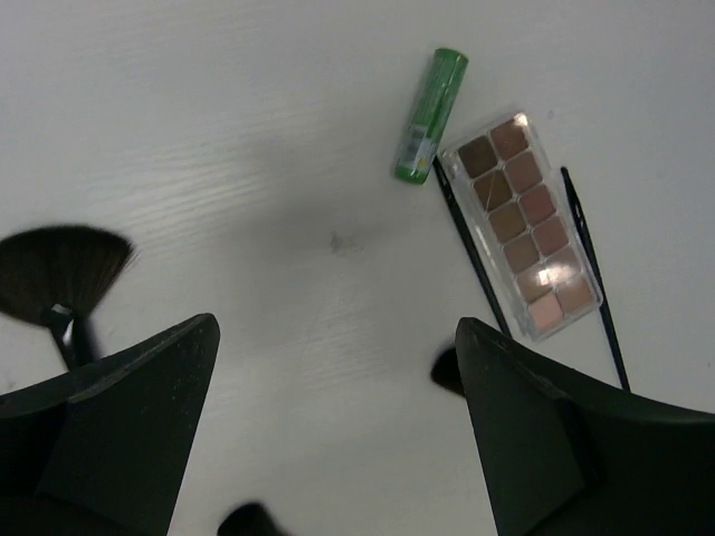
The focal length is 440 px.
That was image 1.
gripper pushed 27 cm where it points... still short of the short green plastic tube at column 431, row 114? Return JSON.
{"result": false}
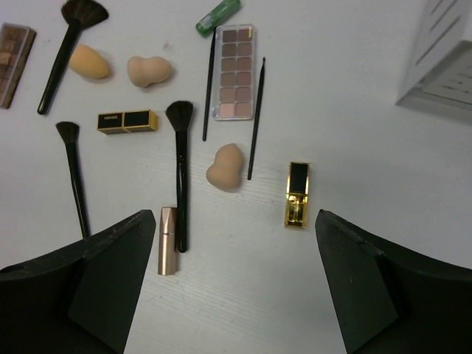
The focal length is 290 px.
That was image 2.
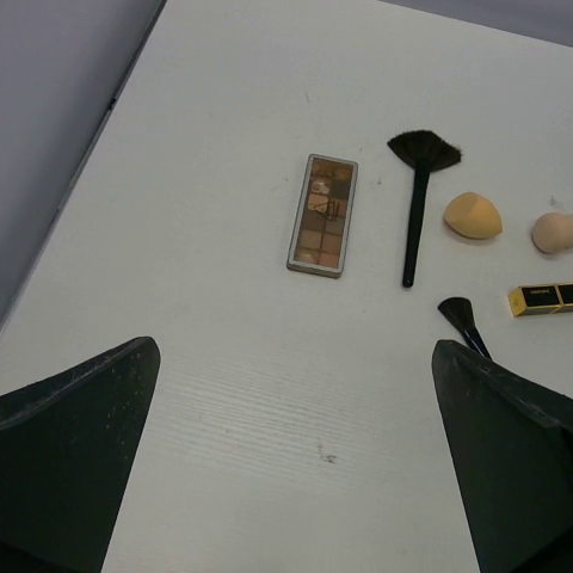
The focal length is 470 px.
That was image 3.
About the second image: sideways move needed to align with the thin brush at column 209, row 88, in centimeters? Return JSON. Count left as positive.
{"left_cm": 3.4}
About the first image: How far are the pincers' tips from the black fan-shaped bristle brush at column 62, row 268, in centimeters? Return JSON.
{"result_cm": 16.0}
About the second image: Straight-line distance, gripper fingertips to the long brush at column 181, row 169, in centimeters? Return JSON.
{"result_cm": 22.4}
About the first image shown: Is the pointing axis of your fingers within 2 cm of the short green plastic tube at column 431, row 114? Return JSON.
{"result": false}
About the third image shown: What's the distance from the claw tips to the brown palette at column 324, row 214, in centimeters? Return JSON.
{"result_cm": 31.4}
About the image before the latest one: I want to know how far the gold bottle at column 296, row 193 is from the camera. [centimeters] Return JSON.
{"result_cm": 32.4}
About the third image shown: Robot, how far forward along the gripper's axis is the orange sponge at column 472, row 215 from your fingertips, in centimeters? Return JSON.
{"result_cm": 25.1}
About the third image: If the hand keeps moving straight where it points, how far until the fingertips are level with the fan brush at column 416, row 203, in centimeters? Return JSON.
{"result_cm": 28.1}
